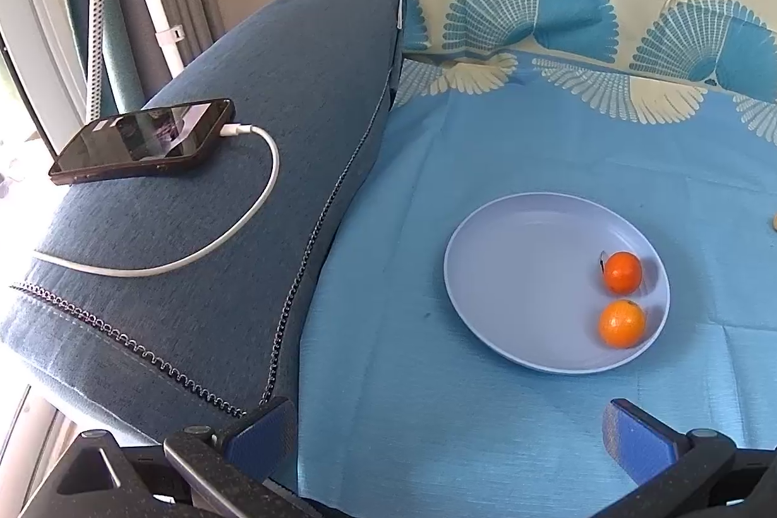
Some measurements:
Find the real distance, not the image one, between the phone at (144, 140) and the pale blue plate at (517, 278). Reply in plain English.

From the phone at (144, 140) to the pale blue plate at (517, 278) it is 32.8 centimetres.

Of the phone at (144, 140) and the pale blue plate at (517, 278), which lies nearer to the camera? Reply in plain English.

Of the phone at (144, 140) and the pale blue plate at (517, 278), the camera is closer to the phone.

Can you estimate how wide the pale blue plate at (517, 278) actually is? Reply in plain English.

Measured across, the pale blue plate at (517, 278) comes to 19.9 centimetres.

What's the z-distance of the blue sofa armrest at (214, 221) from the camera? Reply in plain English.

As far as I can tell, the blue sofa armrest at (214, 221) is 27.4 centimetres from the camera.

